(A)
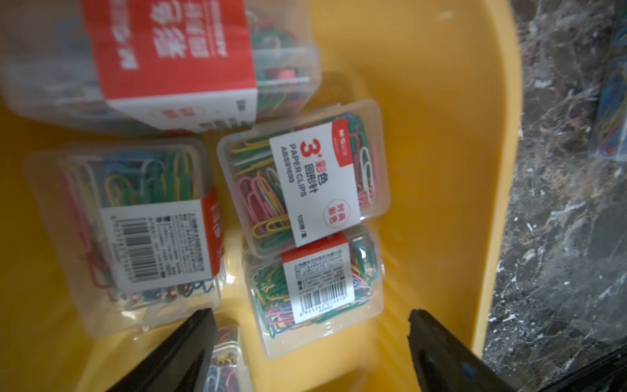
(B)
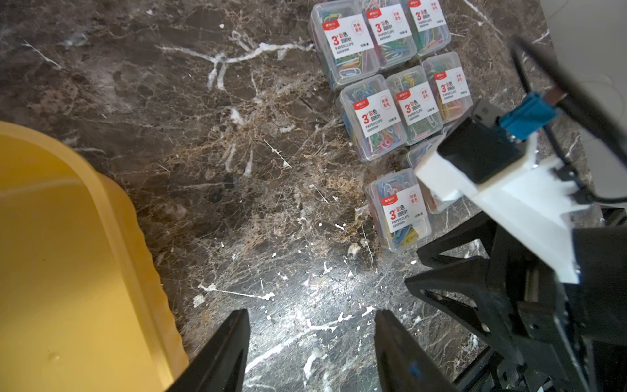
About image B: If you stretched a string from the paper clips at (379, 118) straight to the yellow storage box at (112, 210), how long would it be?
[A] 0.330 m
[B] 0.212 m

[B]

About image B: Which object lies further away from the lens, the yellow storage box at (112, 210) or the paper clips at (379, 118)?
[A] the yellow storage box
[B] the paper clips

[B]

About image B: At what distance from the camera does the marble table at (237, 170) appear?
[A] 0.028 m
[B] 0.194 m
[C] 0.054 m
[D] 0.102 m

[B]

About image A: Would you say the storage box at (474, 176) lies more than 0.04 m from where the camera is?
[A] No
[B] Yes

[B]

